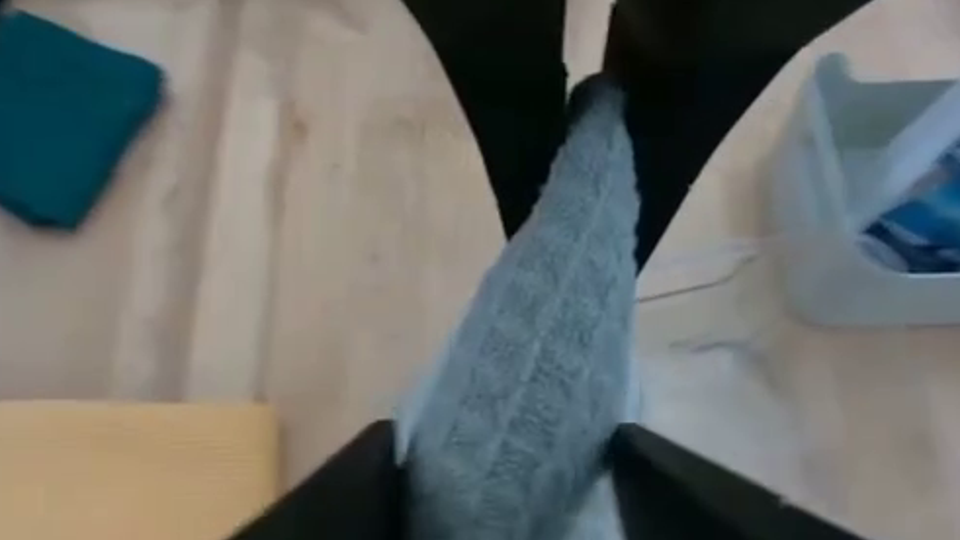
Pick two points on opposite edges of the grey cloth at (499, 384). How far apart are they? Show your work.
Physical size ≈ 3.2 cm
Edges: (429, 380), (626, 394)
Apparent size = √((626 − 429)² + (394 − 380)²) = 197 px
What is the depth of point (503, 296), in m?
0.092
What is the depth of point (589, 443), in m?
0.099
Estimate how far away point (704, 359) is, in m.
0.359
